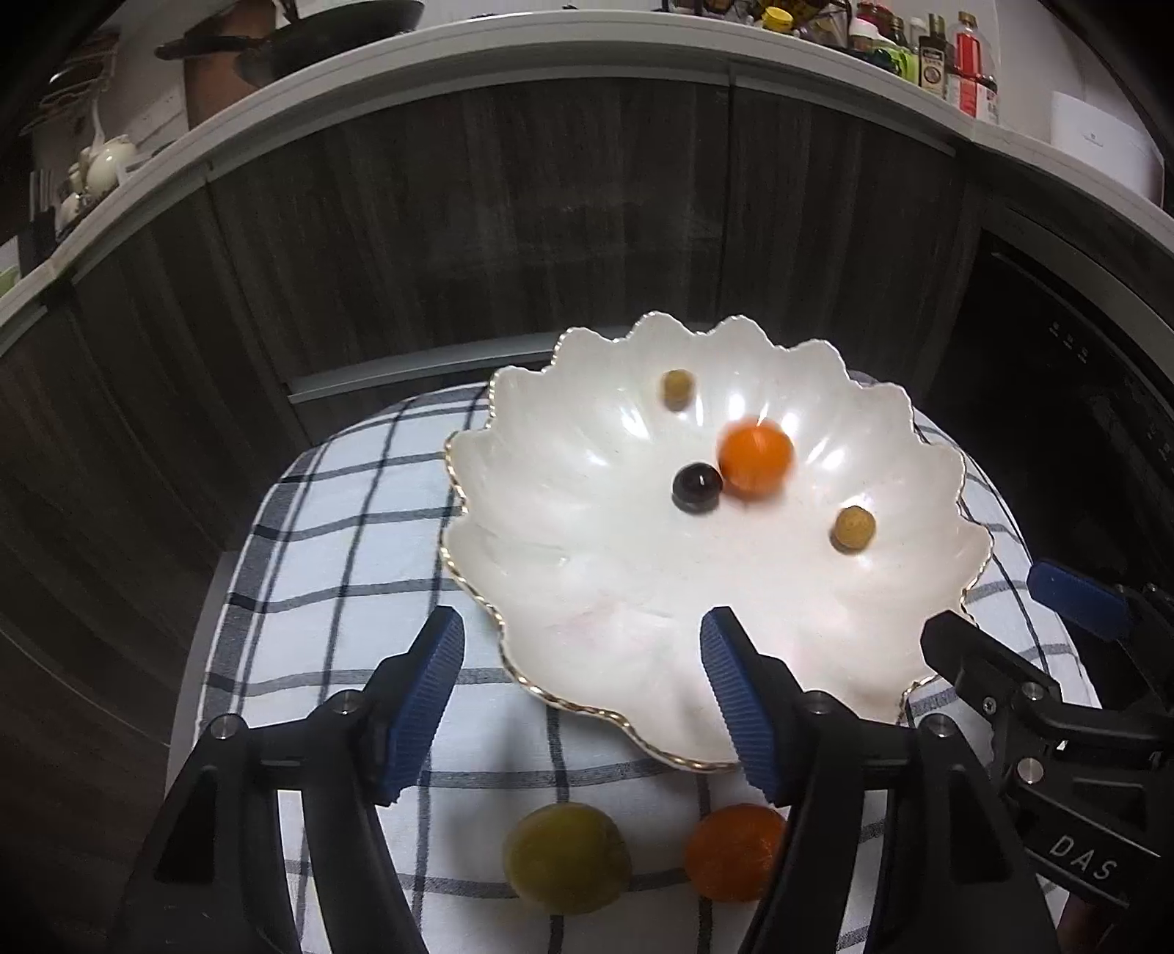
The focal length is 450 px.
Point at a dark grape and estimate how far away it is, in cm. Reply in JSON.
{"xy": [698, 489], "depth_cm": 24.8}
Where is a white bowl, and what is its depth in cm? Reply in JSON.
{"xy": [573, 588], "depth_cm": 22.7}
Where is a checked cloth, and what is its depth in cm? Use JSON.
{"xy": [331, 588], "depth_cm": 23.7}
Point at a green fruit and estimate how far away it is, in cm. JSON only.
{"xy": [567, 857], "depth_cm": 11.7}
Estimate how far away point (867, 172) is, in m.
0.357
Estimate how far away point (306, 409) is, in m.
0.546
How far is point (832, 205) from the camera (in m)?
0.397
